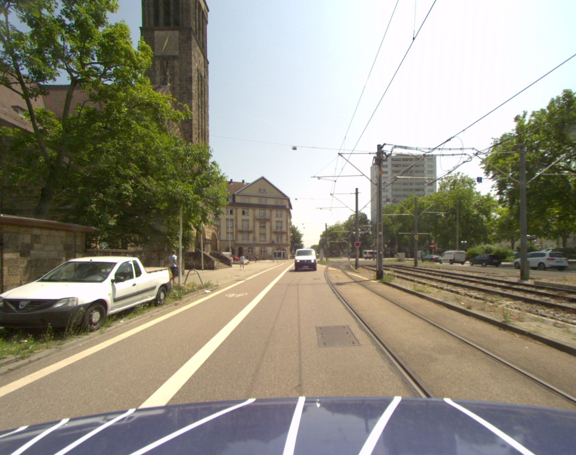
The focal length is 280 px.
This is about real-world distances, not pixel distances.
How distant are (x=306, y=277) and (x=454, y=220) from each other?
62.7 metres

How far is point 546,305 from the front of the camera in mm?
9015

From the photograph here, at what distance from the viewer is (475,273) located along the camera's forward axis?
20.4 metres

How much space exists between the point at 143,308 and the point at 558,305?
13282 millimetres

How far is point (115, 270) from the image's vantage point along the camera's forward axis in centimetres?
700

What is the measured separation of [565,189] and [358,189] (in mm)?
21313

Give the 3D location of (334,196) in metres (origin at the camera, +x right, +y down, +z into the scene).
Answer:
(4.50, -2.87, 27.27)

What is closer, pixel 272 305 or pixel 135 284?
pixel 135 284

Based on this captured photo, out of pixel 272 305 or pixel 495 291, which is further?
pixel 495 291

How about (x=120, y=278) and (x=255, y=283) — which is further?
(x=255, y=283)

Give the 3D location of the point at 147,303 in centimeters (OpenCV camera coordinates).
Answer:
(-396, 217, 808)

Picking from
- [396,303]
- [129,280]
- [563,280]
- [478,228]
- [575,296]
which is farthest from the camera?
[478,228]

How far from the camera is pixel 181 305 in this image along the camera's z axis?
381 inches

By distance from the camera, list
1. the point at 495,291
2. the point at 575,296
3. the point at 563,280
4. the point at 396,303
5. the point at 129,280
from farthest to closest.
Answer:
1. the point at 563,280
2. the point at 495,291
3. the point at 575,296
4. the point at 396,303
5. the point at 129,280

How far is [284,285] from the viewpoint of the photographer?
14.3m

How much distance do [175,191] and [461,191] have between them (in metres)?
71.6

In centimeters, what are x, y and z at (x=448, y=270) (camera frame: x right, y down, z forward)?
(1394, 373, 2360)

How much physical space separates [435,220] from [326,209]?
55348mm

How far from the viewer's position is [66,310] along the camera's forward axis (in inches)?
216

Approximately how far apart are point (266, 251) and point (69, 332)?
71.2 metres

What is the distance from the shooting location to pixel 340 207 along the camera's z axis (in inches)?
1062

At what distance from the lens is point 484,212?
2822 inches

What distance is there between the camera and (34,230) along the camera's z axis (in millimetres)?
9246
